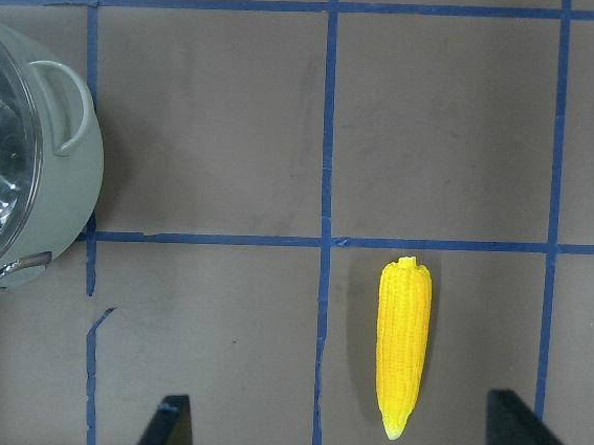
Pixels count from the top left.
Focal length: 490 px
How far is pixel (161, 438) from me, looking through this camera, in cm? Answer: Maybe 11.9 cm.
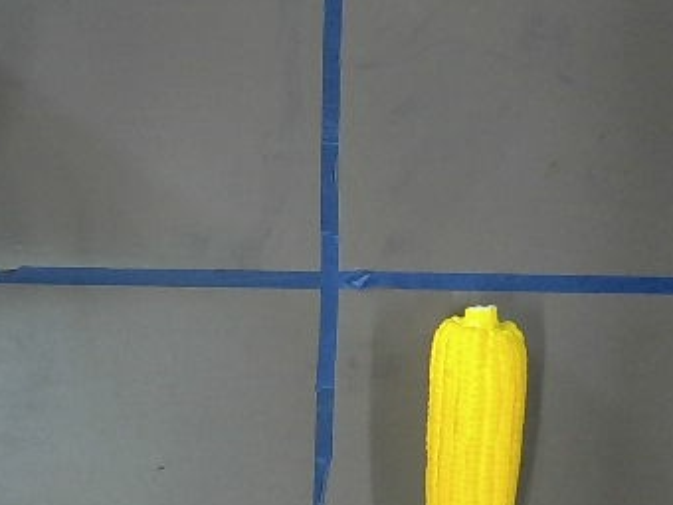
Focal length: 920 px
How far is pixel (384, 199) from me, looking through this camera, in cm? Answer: Maybe 51.3 cm.
